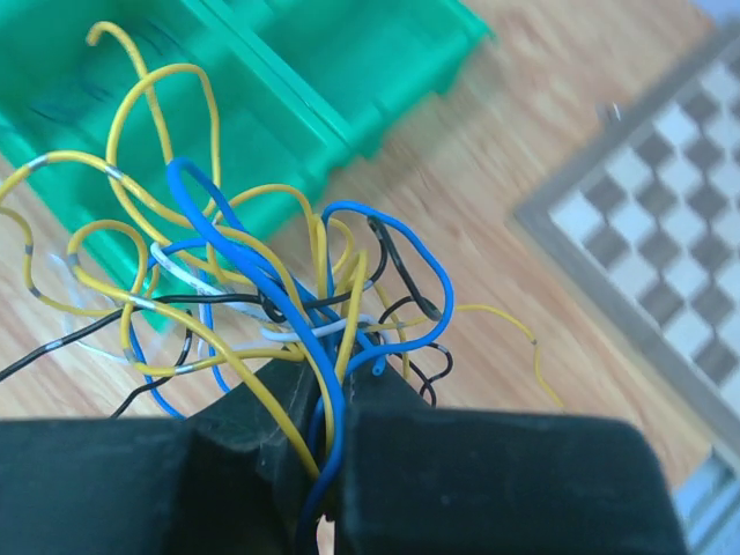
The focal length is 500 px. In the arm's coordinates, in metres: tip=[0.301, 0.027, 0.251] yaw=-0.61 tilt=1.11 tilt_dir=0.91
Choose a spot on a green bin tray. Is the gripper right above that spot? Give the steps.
Green bin tray: pixel (323, 66)
Where the gripper would land: (314, 369)
Offset right in the picture ≈ 0.004 m
Offset up in the picture ≈ 0.259 m
Picture right, in the arm's axes = (cos(yaw), sin(yaw)) = (cos(-0.61), sin(-0.61)) = (0.820, -0.573)
Picture up, in the arm's axes = (-sin(yaw), cos(yaw)) = (0.573, 0.820)
Move = offset right * picture right + offset up * picture up = 0.004 * (0.820, -0.573) + 0.259 * (0.573, 0.820) = (0.152, 0.210) m
Goal = tip + move = (0.301, 0.027) + (0.152, 0.210) = (0.453, 0.237) m
Length of the move = sqrt(0.152^2 + 0.210^2) = 0.259 m
Lined up (within 0.02 m)? 0.259 >= 0.02, so no
